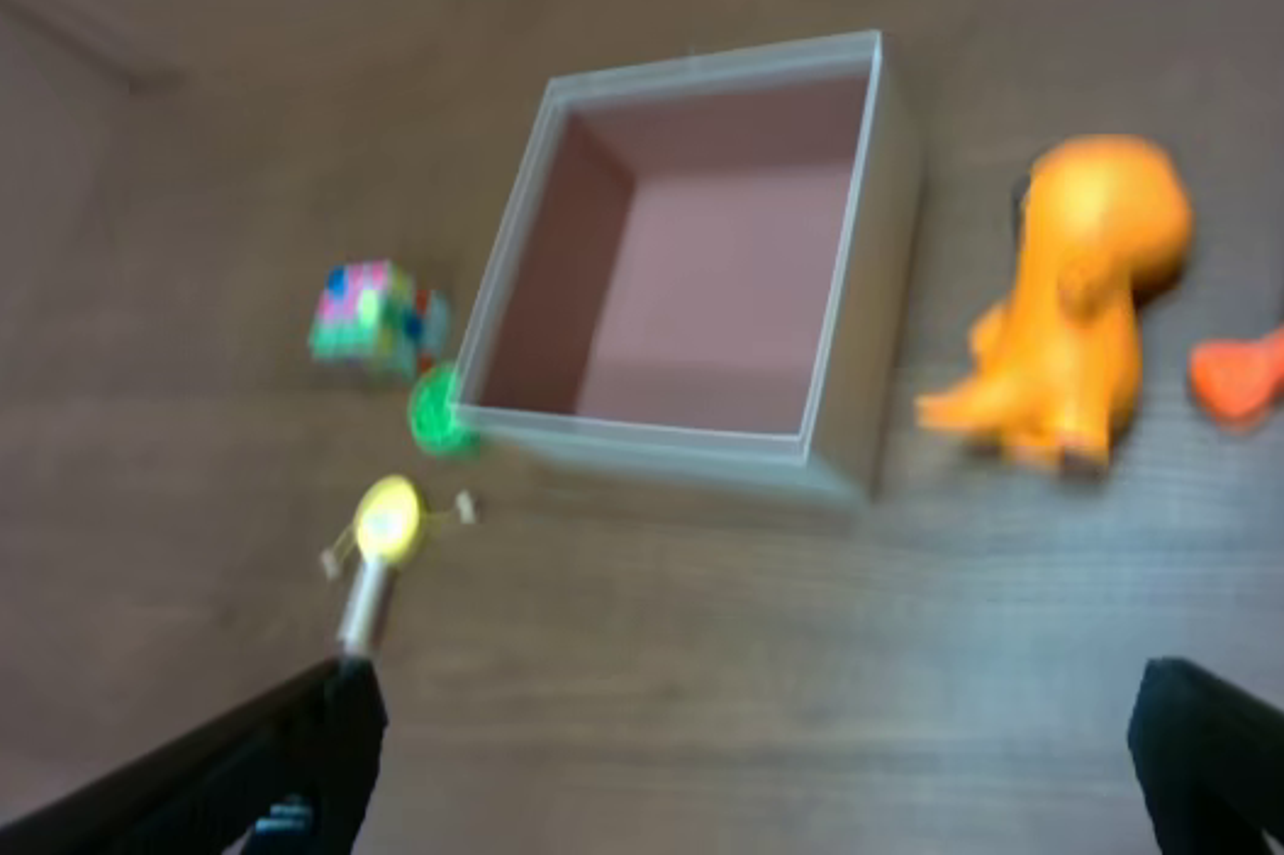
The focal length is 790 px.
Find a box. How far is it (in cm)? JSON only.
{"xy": [680, 344], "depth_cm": 44.7}
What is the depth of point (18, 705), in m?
0.58
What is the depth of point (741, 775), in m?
0.36
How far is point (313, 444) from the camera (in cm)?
54.4
